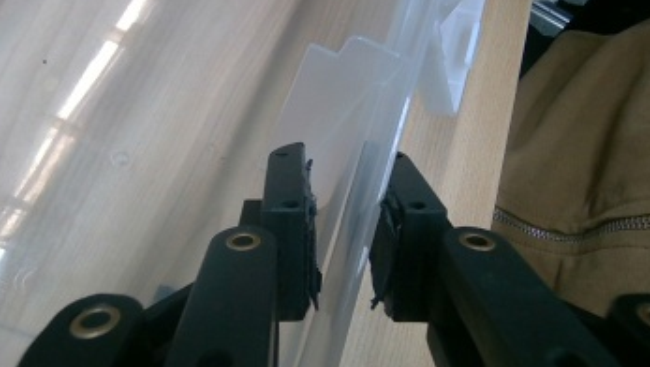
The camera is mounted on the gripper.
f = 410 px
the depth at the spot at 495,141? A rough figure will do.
Roughly 9 in.

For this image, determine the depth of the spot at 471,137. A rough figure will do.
Maybe 8 in.

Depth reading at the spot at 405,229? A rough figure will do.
That's 3 in.

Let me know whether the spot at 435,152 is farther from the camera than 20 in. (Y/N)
N

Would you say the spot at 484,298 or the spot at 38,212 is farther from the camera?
Probably the spot at 38,212.

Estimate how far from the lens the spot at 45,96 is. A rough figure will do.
It's 6 in away.

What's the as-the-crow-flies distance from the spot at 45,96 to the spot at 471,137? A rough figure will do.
The distance is about 8 in.

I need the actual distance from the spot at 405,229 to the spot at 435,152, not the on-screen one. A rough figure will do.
My estimate is 5 in.

